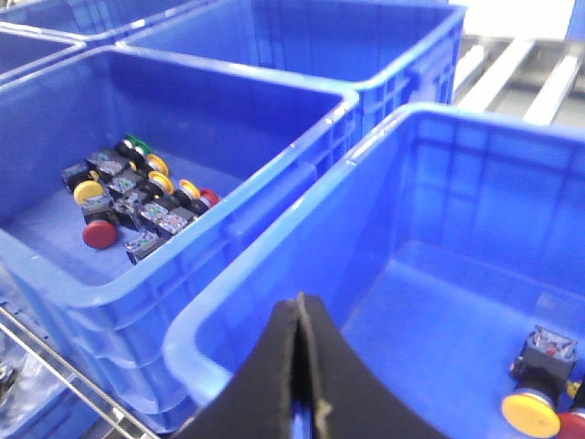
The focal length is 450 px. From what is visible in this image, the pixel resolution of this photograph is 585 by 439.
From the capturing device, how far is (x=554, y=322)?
0.41 meters

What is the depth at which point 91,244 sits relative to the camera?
539mm

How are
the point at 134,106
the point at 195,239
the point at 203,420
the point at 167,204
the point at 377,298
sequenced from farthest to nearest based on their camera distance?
1. the point at 134,106
2. the point at 167,204
3. the point at 377,298
4. the point at 195,239
5. the point at 203,420

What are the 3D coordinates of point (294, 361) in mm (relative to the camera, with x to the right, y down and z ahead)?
(1, 29, 87)

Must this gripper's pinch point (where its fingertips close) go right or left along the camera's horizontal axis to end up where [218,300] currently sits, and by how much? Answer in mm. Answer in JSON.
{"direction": "left", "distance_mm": 44}

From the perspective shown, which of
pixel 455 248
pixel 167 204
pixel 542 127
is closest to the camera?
pixel 542 127

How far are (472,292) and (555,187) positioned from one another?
4.94 inches

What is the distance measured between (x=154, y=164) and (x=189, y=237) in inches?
13.71

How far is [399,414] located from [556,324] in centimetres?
41.1

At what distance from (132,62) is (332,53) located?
1.165ft

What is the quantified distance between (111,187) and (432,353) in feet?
1.45

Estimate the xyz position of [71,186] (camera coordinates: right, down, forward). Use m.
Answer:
(-0.301, -0.032, 0.627)

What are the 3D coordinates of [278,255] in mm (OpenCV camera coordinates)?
(-8, 31, 297)

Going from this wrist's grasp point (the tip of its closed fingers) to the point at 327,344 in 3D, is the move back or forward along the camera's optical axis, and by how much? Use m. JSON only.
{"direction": "back", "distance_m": 0.029}

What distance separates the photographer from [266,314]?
0.30m

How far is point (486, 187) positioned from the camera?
1.368 ft

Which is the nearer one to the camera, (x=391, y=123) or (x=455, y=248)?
(x=391, y=123)

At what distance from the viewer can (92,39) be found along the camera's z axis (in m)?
0.68

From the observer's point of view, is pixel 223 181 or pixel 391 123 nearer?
pixel 391 123

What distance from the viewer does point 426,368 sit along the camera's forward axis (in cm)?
38.8

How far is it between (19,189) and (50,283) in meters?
0.40

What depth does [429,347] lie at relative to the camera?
0.40 m

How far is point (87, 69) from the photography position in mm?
634

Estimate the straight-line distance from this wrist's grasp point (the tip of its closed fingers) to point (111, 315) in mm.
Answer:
187

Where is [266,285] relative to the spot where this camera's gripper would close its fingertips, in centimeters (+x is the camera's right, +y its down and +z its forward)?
(-1.8, 1.8, 17.7)

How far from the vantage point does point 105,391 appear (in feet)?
1.21
